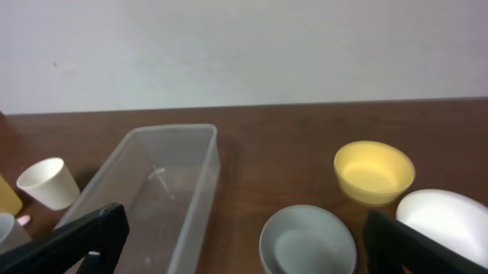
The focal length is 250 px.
Question: How far ahead of the fingertips is the yellow bowl at (x=375, y=170), measured along the gripper's pointing direction?
Answer: 30.6 centimeters in the pointing direction.

Question: How much lateral travel brings the tool tip in line with the yellow bowl at (x=375, y=170)?
Answer: 23.8 centimeters right, approximately.

